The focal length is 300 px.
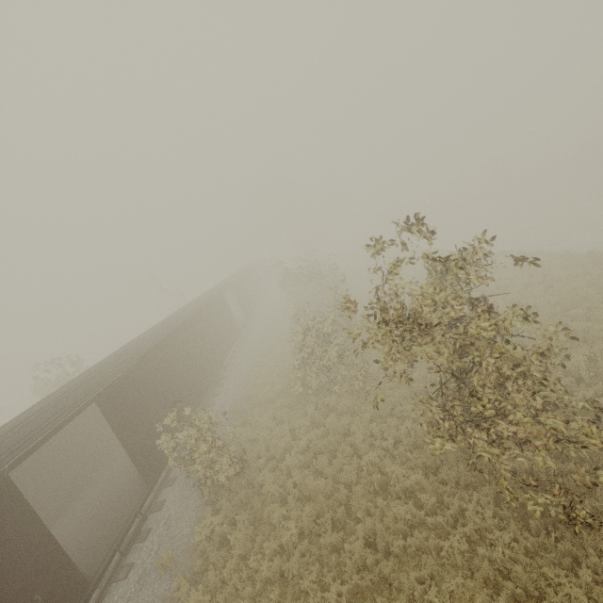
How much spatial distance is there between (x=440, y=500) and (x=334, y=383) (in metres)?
7.60

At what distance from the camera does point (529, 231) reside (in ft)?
92.7

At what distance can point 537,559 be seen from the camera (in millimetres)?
6023

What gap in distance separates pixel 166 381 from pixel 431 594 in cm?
1096

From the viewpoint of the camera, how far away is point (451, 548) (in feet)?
21.0

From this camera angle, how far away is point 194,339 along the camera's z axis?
53.8 ft

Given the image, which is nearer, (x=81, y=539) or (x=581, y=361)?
(x=81, y=539)

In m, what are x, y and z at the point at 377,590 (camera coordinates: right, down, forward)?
(1.64, 6.26, 6.54)

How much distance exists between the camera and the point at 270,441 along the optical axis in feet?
41.0

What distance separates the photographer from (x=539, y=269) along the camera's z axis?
56.6 feet

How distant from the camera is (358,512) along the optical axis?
8.25 metres

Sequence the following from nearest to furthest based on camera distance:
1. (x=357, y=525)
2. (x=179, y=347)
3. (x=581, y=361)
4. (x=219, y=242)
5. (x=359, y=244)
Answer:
1. (x=357, y=525)
2. (x=581, y=361)
3. (x=179, y=347)
4. (x=359, y=244)
5. (x=219, y=242)

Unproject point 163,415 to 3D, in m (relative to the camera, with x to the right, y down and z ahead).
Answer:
(-5.34, 4.43, 11.67)

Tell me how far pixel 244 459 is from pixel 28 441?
22.6 ft

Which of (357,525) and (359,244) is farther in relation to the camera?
(359,244)

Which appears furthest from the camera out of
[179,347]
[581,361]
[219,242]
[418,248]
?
[219,242]

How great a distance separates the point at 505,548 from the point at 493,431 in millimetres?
2752

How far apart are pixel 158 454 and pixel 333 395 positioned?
285 inches

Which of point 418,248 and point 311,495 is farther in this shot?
point 418,248

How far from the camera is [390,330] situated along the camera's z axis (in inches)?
221

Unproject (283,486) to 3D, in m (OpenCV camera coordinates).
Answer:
(-0.61, 6.17, 10.05)
